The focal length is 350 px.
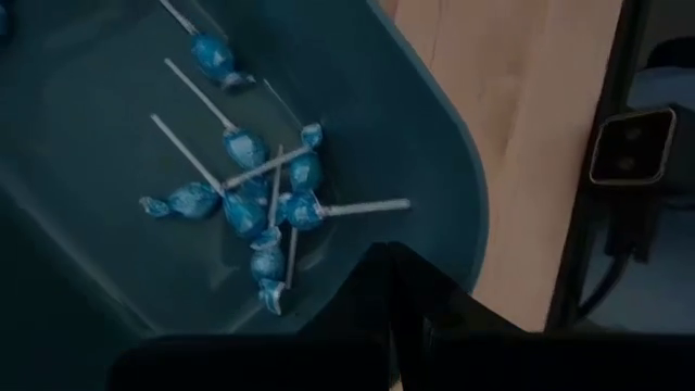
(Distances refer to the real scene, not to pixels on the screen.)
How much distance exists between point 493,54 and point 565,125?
0.068m

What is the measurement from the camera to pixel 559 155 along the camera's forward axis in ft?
0.765

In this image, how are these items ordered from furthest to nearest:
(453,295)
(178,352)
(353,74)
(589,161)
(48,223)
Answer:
(589,161), (48,223), (353,74), (453,295), (178,352)

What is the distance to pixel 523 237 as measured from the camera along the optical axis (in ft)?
0.754

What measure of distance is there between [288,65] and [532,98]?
0.162 meters

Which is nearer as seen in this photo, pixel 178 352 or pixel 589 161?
pixel 178 352

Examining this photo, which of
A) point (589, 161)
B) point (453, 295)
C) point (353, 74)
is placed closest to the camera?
point (453, 295)

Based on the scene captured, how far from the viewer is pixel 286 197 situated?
0.615ft

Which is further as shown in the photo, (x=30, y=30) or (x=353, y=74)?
(x=30, y=30)

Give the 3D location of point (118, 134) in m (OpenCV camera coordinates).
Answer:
(-0.125, -0.035, 0.189)

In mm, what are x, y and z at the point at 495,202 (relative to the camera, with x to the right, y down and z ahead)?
(94, 2, 227)

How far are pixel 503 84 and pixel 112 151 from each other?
23.7cm

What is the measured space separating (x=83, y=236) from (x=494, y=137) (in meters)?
0.246

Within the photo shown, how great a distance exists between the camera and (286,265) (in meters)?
0.193

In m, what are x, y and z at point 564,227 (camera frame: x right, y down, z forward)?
(0.143, 0.019, 0.234)

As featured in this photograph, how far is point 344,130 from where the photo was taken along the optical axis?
16.0 centimetres

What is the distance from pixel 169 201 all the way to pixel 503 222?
20.1 centimetres

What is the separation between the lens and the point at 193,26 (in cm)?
19.4

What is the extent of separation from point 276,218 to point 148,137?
8.3cm

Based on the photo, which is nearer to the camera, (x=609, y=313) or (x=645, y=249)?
(x=645, y=249)

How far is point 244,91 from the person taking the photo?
195 millimetres

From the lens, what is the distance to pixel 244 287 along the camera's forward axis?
0.633 feet

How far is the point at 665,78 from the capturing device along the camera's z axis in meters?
0.240
